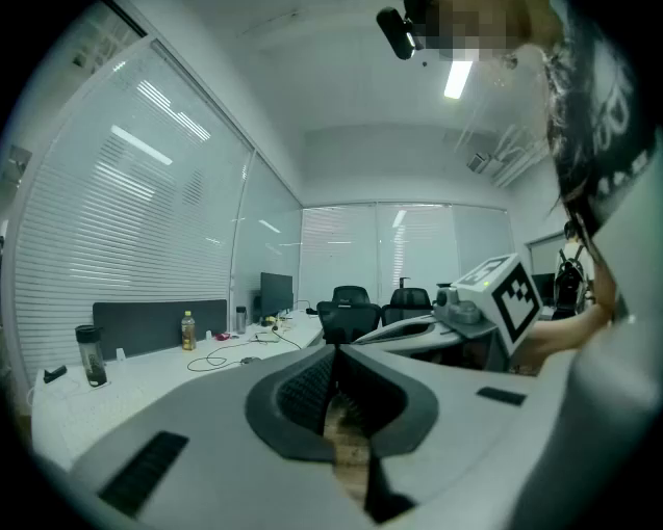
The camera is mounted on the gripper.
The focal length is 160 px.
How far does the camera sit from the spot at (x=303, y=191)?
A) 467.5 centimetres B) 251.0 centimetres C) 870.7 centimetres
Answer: B
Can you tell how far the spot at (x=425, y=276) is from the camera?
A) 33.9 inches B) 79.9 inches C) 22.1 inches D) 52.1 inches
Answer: B
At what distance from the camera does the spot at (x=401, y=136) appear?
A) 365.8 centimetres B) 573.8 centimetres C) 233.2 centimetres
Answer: C
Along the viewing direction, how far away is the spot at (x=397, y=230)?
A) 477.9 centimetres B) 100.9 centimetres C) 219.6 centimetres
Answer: C
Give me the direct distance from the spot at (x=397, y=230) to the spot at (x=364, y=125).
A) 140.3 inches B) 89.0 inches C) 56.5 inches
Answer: B
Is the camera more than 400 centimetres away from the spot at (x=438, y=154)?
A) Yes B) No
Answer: B
